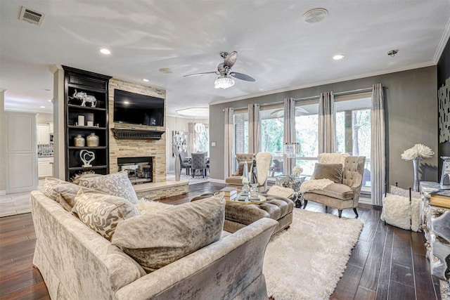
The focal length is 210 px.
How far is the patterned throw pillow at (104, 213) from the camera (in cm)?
113.3
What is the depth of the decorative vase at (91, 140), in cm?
437.5
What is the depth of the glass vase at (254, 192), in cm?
276.8
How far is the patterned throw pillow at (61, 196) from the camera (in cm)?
165.4
